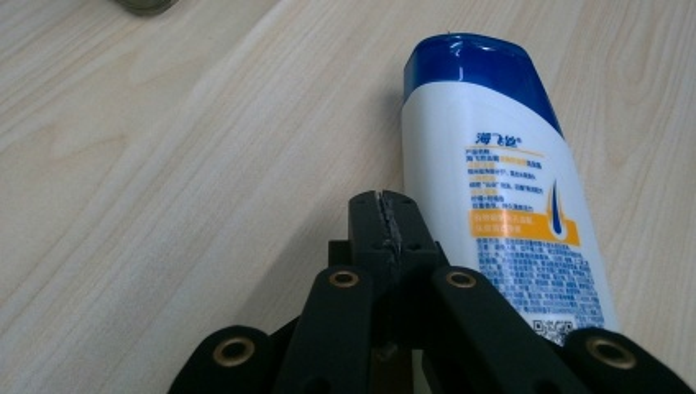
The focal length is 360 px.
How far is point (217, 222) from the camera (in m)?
0.119
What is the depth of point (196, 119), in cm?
13.1
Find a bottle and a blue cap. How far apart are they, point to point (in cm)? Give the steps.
Bottle: at (491, 181), depth: about 9.6 cm
Blue cap: at (481, 61), depth: about 11.3 cm
Offset in the image plane: about 3.9 cm
Depth offset = 11.3 - 9.6 = 1.7 cm
Distance = sqrt(offset in the image plane^2 + depth offset^2) = sqrt(3.9^2 + 1.7^2) = 4.3 cm
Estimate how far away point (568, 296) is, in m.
0.090
